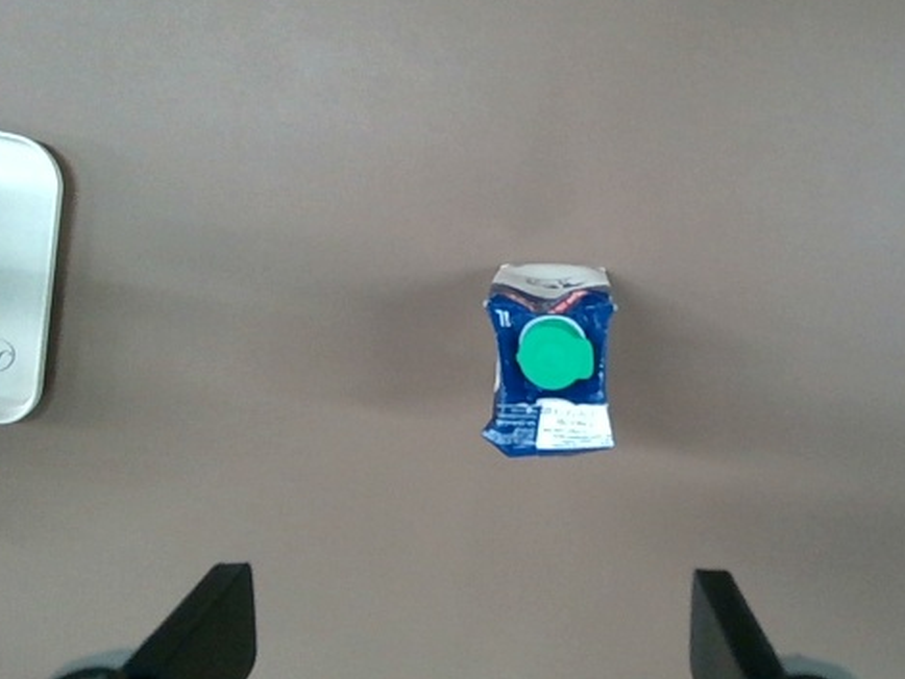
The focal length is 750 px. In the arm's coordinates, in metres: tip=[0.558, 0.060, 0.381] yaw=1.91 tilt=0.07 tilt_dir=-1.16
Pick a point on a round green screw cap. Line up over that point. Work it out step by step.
Round green screw cap: at (556, 352)
Where the gripper would land: (530, 396)
Error right in the image ≈ 0.013 m
Error up in the image ≈ 0.021 m
Image right, in the arm's axes = (cos(yaw), sin(yaw)) = (cos(1.91), sin(1.91)) = (-0.333, 0.943)
Image up, in the arm's axes = (-sin(yaw), cos(yaw)) = (-0.943, -0.333)
Move = error right × image right + error up × image up = 0.013 × (-0.333, 0.943) + 0.021 × (-0.943, -0.333) = (-0.024, 0.005) m
Goal = tip + move = (0.558, 0.060) + (-0.024, 0.005) = (0.534, 0.065) m
Length of the move = √((-0.024)² + 0.005²) = 0.025 m
Already lined up (within 0.02 m)? 0.025 ≥ 0.02, so no
